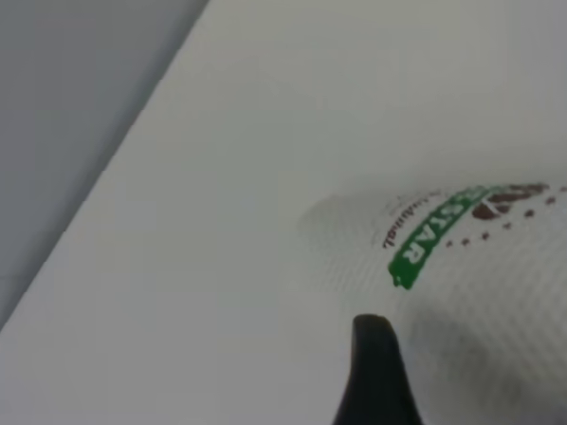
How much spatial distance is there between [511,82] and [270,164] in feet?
0.41

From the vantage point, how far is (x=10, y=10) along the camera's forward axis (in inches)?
14.47

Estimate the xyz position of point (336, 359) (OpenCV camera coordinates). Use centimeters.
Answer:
(2.3, 6.4, 25.4)

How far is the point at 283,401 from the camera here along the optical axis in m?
0.27

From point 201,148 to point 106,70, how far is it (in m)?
0.14

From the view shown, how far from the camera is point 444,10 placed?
9.31 inches

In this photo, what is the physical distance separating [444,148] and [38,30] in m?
0.29

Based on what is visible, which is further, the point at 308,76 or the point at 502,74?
the point at 308,76

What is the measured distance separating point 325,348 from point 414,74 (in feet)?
0.41

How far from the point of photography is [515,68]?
21.5cm

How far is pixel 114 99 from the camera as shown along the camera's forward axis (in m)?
0.46

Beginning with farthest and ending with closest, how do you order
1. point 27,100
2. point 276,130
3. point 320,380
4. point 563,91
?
point 27,100, point 276,130, point 320,380, point 563,91

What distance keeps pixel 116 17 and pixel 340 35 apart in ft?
0.64

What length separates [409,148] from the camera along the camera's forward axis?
0.24m

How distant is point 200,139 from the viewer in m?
0.34

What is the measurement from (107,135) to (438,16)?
0.32m

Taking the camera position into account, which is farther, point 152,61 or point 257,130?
point 152,61

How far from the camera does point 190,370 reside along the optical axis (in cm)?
32.7

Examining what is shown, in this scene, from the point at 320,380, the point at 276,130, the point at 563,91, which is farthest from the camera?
the point at 276,130

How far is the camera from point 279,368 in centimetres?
27.5

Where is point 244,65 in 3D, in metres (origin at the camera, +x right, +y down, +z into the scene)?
(-0.022, -0.080, 0.321)

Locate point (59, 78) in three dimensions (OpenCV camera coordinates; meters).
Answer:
(-0.159, -0.095, 0.418)

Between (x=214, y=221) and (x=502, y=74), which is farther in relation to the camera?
(x=214, y=221)
